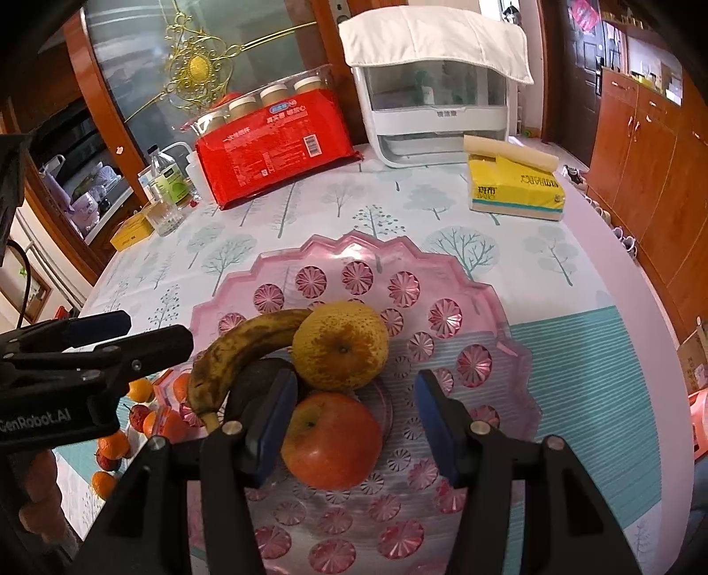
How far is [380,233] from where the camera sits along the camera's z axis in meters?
0.336

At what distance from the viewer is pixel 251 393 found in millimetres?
176

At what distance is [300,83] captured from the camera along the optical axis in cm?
38.3

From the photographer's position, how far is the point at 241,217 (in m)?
0.449

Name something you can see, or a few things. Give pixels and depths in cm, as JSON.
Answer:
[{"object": "apple", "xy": [332, 440], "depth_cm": 14.4}]

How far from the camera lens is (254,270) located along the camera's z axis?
24.0 centimetres

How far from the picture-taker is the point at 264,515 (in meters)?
0.139

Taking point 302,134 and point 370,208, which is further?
point 302,134

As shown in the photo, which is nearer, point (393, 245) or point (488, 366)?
point (488, 366)

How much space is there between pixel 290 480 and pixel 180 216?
614 millimetres

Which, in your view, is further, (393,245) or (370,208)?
(370,208)

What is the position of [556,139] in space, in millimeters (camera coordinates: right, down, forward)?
(2264, -1853, 1976)

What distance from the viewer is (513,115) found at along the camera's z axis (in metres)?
2.028

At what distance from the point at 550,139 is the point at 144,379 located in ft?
11.758

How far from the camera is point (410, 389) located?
0.203 m

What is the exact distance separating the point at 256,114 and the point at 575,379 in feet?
1.974

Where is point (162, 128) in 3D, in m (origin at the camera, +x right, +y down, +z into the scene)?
(-0.541, -0.497, 0.491)

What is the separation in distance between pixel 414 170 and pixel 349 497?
469mm
